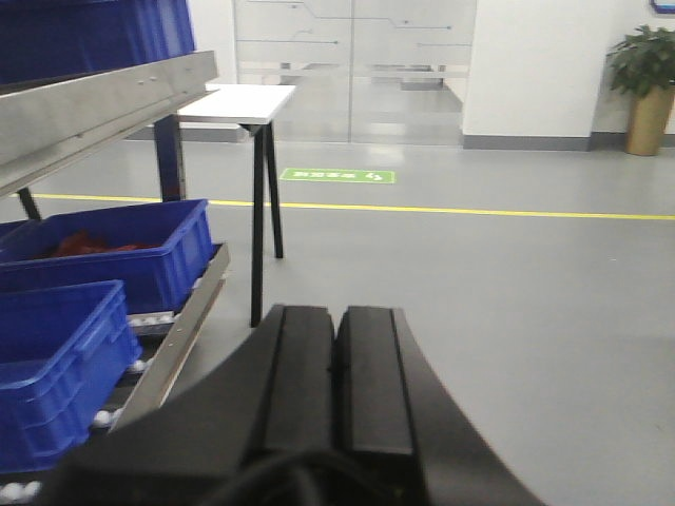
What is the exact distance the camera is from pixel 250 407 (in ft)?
0.265

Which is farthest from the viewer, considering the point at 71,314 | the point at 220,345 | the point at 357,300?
the point at 357,300

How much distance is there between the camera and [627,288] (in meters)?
2.097

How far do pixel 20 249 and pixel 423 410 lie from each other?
58.30 inches

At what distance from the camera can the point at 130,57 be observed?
1117mm

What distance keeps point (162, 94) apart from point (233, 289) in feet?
3.535

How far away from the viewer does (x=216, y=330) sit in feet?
5.785

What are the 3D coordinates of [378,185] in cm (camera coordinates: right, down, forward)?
(31.5, -28.6, 327.6)

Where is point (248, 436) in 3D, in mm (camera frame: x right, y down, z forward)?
(-11, 28, 72)

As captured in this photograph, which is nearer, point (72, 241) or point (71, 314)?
point (71, 314)

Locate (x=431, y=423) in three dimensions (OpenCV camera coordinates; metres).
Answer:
(0.017, 0.031, 0.084)

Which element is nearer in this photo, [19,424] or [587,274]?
[19,424]

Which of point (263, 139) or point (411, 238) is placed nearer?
point (263, 139)

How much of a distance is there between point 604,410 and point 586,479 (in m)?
0.275

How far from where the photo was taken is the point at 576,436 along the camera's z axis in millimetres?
1356

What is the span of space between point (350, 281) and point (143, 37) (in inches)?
49.20

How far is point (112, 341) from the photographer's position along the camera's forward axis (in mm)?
982

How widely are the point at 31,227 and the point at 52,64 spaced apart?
20.91 inches

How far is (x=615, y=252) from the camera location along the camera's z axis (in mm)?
2400

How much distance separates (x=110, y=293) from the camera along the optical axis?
0.999m

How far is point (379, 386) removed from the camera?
0.305 feet

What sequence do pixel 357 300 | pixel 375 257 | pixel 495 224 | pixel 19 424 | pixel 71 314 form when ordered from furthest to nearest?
pixel 495 224
pixel 375 257
pixel 357 300
pixel 71 314
pixel 19 424

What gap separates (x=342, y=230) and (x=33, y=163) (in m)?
2.001
